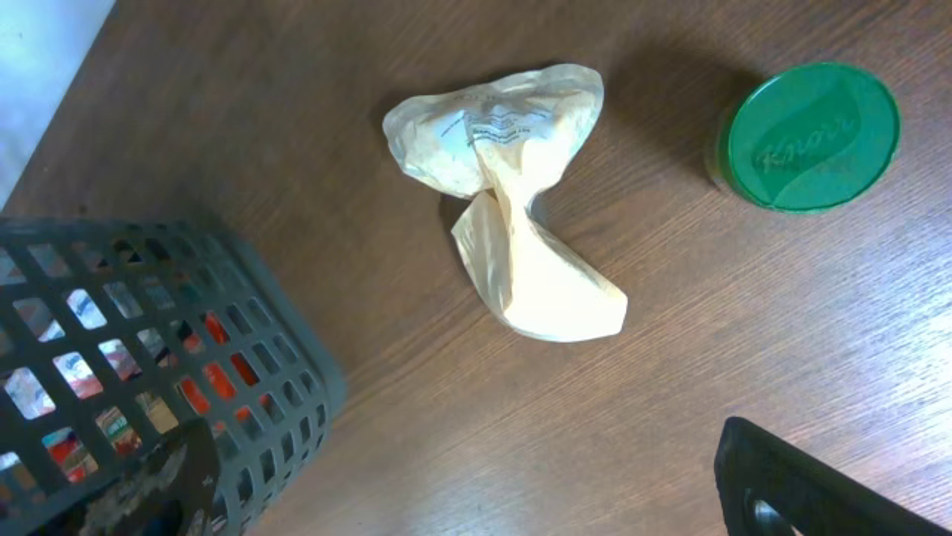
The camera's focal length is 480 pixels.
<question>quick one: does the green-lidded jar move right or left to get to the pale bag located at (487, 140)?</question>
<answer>left</answer>
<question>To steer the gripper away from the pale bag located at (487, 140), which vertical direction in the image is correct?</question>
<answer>down</answer>
